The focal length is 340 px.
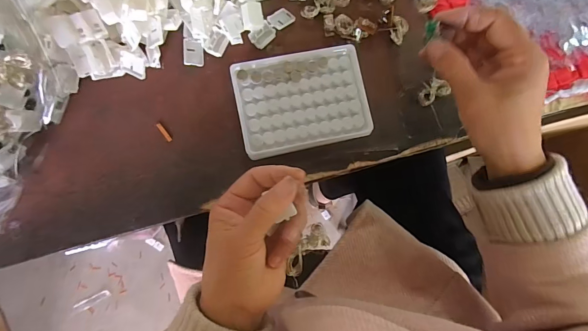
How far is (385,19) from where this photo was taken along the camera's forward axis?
1.234ft

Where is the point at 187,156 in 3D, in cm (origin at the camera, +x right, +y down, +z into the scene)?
(-10.9, -0.9, 35.6)

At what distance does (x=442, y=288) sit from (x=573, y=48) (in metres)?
0.308

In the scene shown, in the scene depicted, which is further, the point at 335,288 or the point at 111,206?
the point at 335,288

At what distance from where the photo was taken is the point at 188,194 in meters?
0.347

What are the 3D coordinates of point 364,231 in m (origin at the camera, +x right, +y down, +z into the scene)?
(0.088, 0.082, 0.425)

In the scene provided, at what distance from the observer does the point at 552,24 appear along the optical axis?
381 mm

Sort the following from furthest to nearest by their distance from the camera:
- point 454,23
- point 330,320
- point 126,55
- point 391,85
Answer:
point 391,85 > point 126,55 > point 454,23 > point 330,320

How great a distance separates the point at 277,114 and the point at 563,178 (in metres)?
0.252

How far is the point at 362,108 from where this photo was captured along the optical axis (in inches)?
13.79

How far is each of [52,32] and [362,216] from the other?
1.230 feet

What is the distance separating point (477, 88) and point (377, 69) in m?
0.137

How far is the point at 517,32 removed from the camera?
0.812 ft

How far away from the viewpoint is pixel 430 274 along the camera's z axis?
1.290ft

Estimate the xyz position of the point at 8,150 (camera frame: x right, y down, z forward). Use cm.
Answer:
(-26.4, -1.4, 32.3)

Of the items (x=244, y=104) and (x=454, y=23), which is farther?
(x=244, y=104)

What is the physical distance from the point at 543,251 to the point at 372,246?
0.180 m

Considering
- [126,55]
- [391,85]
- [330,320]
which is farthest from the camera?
[391,85]

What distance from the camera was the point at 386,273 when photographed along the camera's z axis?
40.3 centimetres

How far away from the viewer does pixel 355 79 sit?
0.355 meters

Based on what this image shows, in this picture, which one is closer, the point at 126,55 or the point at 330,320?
the point at 330,320

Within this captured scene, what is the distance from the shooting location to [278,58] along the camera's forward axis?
13.89 inches

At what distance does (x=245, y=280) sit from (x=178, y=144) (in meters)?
0.171
